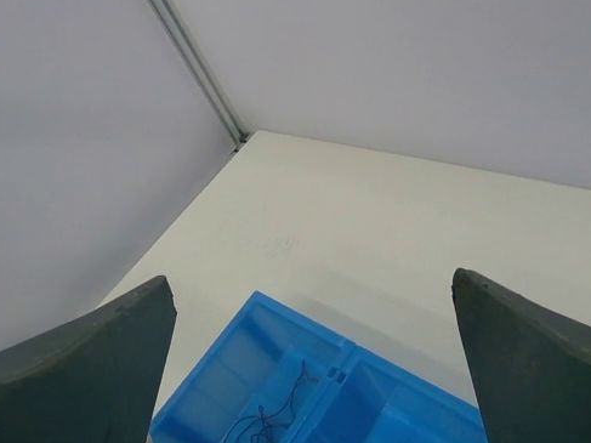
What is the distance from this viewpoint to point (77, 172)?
2.718 feet

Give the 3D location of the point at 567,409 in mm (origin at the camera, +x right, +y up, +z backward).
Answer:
(48, -33, -81)

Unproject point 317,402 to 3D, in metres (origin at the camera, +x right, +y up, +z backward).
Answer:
(0.021, -0.170, -0.442)

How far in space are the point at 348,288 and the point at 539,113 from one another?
0.332m

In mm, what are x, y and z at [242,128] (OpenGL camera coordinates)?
(-115, 203, -1039)

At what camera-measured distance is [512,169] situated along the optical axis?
2.182ft

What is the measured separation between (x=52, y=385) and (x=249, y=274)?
66.0 centimetres

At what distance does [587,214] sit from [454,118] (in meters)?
0.216

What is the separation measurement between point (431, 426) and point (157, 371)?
0.408 m

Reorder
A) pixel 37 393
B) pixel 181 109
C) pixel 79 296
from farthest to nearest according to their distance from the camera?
1. pixel 181 109
2. pixel 79 296
3. pixel 37 393

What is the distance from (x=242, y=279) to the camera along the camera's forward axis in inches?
29.16

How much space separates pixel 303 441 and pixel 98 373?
0.368 meters

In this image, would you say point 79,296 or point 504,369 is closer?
point 504,369

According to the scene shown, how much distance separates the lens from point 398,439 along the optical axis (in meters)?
0.493

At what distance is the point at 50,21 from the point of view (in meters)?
0.740

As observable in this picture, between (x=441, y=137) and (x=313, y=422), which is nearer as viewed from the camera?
(x=313, y=422)

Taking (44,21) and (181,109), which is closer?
(44,21)

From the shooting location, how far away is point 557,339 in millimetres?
87

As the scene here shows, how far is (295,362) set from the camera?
0.603 metres

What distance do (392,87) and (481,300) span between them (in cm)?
61.2

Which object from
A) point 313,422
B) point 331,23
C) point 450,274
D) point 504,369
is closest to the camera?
point 504,369

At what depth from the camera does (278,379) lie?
59.7 cm

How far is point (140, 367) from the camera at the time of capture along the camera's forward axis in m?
0.121
